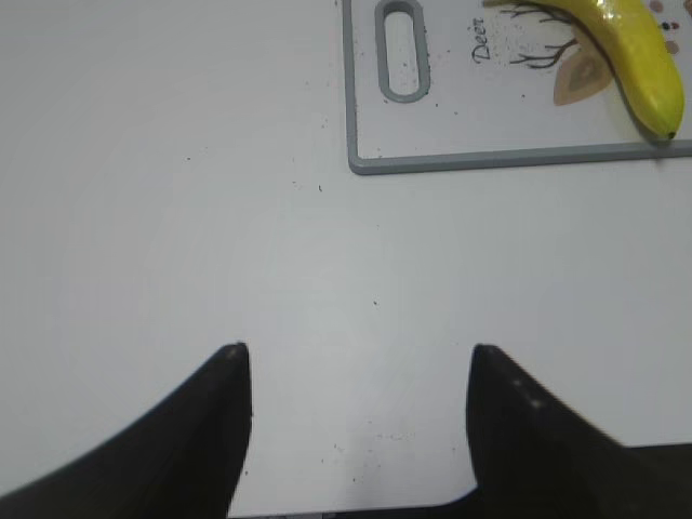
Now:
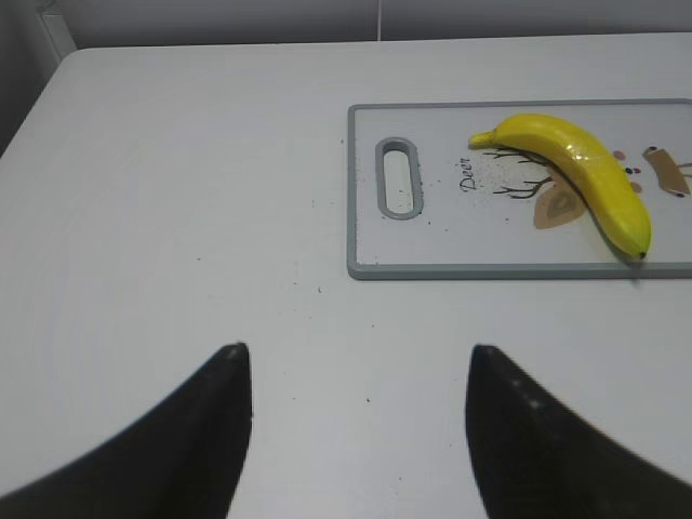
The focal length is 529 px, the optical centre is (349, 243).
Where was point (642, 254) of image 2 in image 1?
[671, 134]
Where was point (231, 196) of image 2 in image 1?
[216, 80]
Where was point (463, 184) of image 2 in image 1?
[475, 53]
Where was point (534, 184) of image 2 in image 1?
[556, 49]
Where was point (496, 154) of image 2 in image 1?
[514, 11]
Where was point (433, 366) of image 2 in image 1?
[440, 266]
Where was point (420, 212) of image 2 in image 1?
[426, 92]
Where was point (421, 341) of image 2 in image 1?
[427, 240]
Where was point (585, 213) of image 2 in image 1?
[611, 83]
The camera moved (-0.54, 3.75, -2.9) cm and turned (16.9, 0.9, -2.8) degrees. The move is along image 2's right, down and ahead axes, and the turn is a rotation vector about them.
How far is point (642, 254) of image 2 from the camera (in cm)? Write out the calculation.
In image 1: (671, 134)
Lens distortion: small
Corrected for the turn = (671, 134) rotated by (-16.9, -0.9, 2.8) degrees = (657, 307)
Disparity in y = 307 - 254 = 53 px
Pixels from centre = 307 - 243 = 64 px
Depth = (focal length * move down - pixels from centre * move ahead) / disparity = (529 * 3.75 - 64 * (-2.9)) / 53 = (1983.75 - (-185.6)) / 53 = 2169.35 / 53 = 40.9 cm
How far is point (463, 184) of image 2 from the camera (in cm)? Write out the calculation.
In image 1: (475, 53)
Lens distortion: small
Corrected for the turn = (475, 53) rotated by (-16.9, -0.9, 2.8) degrees = (464, 223)
Disparity in y = 223 - 184 = 39 px
Pixels from centre = 223 - 243 = -20 px
Depth = (focal length * move down - pixels from centre * move ahead) / disparity = (529 * 3.75 - (-20) * (-2.9)) / 39 = (1983.75 - 58) / 39 = 1925.75 / 39 = 49.4 cm
